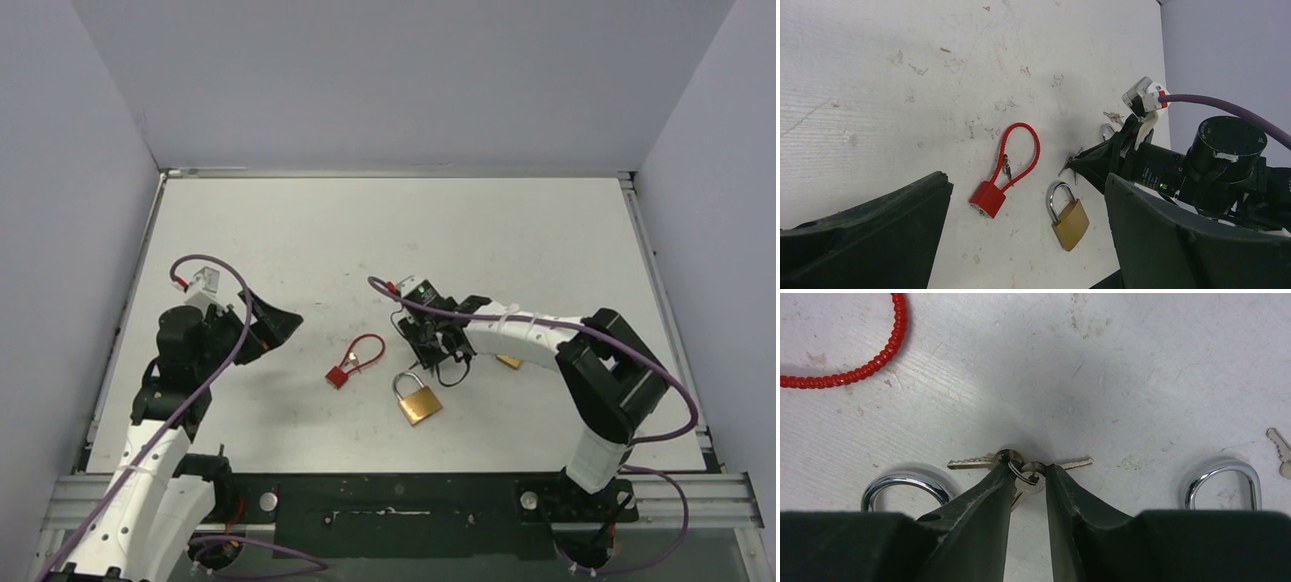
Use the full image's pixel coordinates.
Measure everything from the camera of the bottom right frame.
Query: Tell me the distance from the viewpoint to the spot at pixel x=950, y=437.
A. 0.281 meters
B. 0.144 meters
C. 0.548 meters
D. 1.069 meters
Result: B
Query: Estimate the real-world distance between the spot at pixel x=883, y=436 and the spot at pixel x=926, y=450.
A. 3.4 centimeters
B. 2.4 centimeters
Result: B
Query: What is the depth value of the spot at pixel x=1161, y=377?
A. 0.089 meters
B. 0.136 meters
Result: B
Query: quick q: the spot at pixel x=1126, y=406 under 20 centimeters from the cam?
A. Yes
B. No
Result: A
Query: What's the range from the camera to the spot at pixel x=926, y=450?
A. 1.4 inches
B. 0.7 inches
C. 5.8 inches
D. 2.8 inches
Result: C
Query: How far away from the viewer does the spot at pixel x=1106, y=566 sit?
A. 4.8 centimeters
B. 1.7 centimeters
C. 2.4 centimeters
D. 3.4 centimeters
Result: A
